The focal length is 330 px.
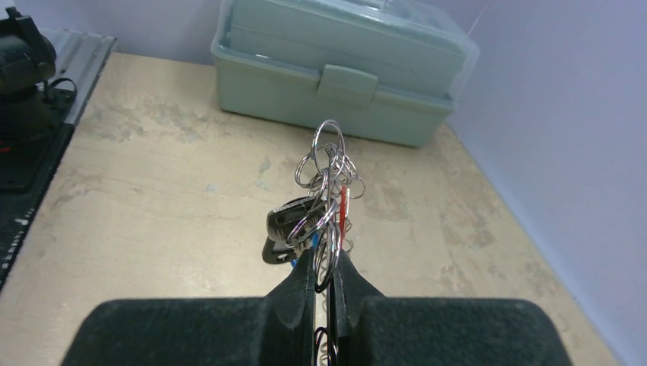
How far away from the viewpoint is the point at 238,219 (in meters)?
0.431

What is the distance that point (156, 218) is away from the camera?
0.397 meters

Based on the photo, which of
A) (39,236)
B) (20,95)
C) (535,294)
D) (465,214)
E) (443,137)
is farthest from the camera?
(443,137)

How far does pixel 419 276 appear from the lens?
45.0cm

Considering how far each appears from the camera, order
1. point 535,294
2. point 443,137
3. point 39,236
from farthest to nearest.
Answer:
1. point 443,137
2. point 535,294
3. point 39,236

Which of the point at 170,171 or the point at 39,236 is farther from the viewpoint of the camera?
the point at 170,171

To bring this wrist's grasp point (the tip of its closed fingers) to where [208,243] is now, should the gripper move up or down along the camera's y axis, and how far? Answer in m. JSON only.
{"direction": "down", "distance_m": 0.041}

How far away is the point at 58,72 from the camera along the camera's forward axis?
1.718 feet

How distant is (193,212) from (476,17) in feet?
2.422

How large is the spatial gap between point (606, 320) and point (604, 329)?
0.045ft

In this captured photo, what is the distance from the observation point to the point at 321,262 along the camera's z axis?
0.121 metres

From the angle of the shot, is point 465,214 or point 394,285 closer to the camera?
point 394,285

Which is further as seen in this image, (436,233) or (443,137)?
(443,137)

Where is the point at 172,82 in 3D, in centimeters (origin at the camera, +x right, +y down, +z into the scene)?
(-28.4, -18.9, 59.3)

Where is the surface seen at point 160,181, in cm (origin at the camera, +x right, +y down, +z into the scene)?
(-22.4, -0.9, 43.8)

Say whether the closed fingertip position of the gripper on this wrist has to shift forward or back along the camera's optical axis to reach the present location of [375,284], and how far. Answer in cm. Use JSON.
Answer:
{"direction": "forward", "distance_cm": 27.3}

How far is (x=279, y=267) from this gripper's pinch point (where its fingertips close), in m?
0.267

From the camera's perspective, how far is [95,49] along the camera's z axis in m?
0.591

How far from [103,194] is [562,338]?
0.627 metres

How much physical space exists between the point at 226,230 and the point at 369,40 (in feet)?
1.127

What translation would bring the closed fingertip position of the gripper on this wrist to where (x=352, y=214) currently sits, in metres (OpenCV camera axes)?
(0.036, 0.014, 0.347)

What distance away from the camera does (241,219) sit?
1.413 feet

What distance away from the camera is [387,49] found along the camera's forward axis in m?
0.508

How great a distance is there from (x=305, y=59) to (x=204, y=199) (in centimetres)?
25.9

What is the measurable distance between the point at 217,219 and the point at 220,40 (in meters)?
0.273

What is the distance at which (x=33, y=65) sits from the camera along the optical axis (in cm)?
35.0

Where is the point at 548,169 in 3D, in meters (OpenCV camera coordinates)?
(0.388, -0.032, 0.583)
